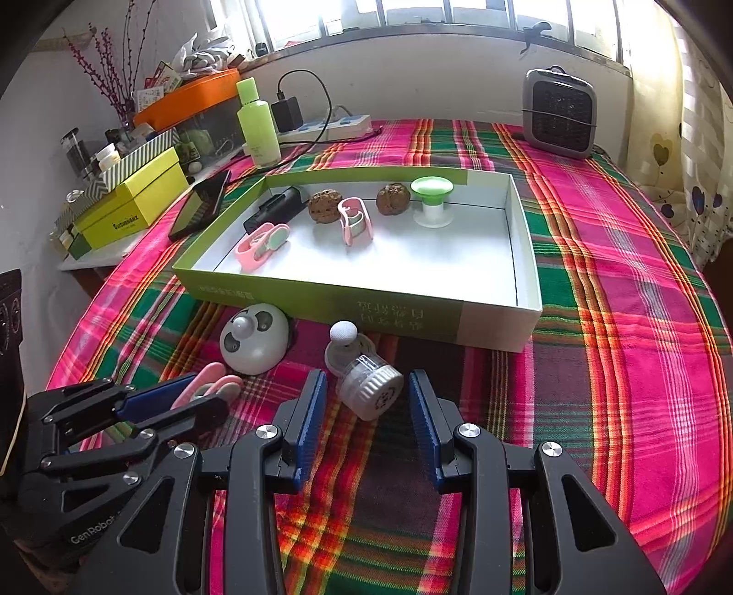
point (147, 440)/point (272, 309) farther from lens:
point (272, 309)
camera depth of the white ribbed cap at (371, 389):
11.1cm
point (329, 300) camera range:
14.6cm
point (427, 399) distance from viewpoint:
9.6cm
